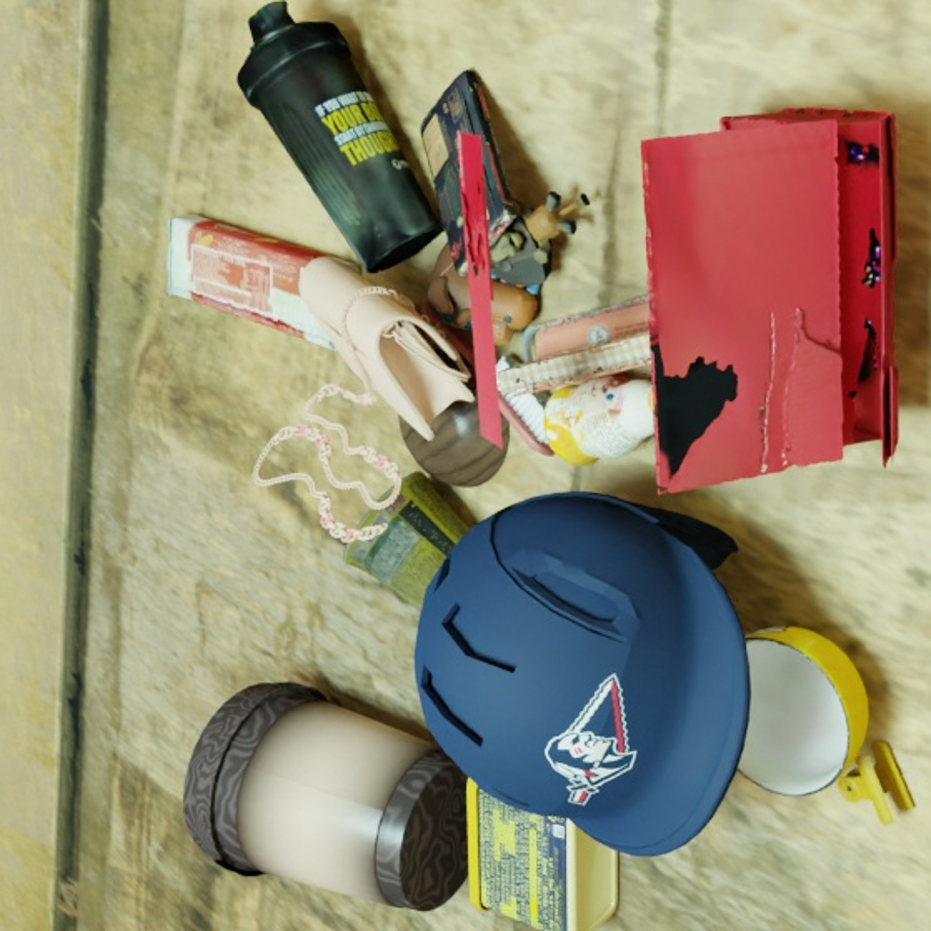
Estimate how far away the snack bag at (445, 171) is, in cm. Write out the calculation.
Edges: (447, 87), (491, 244)
True size ≈ 12.5 cm
Size in pixels = sqrt((491 - 447)^2 + (244 - 87)^2) = 163 px
Focal length ≈ 1530 px
Distance from the camera = focal length * true size / size in pixels = 1530 * 12.5 / 163 = 117.3 cm
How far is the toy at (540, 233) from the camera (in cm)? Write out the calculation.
Edges: (556, 191), (502, 282)
True size ≈ 8.0 cm
Size in pixels = sqrt((556 - 502)^2 + (282 - 191)^2) = 106 px
Distance from the camera = focal length * true size / size in pixels = 1530 * 8.0 / 106 = 115.5 cm
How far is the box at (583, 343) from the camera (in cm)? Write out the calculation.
Edges: (497, 365), (649, 336)
True size ≈ 11.5 cm
Size in pixels = sqrt((649 - 497)^2 + (365 - 336)^2) = 155 px
Distance from the camera = focal length * true size / size in pixels = 1530 * 11.5 / 155 = 113.5 cm
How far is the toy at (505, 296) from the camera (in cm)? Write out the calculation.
Edges: (432, 267), (531, 324)
True size ≈ 9.0 cm
Size in pixels = sqrt((531 - 432)^2 + (324 - 267)^2) = 114 px
Distance from the camera = focal length * true size / size in pixels = 1530 * 9.0 / 114 = 120.8 cm
